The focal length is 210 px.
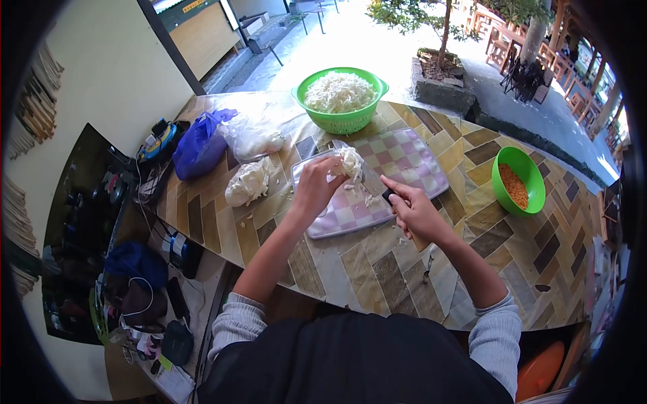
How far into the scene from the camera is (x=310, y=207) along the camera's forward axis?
343 mm

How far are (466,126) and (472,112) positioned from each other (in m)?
2.122

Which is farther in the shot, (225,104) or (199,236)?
(225,104)

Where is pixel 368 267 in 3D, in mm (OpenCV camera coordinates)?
(97, 147, 402)

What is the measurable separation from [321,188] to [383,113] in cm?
38.2

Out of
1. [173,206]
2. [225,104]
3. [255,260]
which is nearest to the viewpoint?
[255,260]

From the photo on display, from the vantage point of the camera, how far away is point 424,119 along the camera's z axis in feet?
1.792

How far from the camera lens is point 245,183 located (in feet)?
1.455

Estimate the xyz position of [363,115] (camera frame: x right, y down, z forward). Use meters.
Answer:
(0.099, -0.191, 0.460)

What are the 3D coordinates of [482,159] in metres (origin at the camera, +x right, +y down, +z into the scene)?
(0.472, -0.108, 0.464)

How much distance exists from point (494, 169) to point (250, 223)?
62.5 centimetres

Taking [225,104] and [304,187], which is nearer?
[304,187]

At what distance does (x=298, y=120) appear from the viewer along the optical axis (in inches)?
24.35

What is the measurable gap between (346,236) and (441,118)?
479mm

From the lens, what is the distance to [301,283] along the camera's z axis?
407 millimetres

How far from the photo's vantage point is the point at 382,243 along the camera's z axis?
0.417 meters

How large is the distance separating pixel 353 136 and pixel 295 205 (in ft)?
1.016

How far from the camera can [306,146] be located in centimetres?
56.3

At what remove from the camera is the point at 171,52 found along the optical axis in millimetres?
628

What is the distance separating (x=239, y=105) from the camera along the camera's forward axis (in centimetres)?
70.0

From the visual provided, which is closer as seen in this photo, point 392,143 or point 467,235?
point 467,235

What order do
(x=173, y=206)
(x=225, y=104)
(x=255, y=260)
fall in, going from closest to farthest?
(x=255, y=260)
(x=173, y=206)
(x=225, y=104)

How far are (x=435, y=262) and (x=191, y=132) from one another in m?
0.668
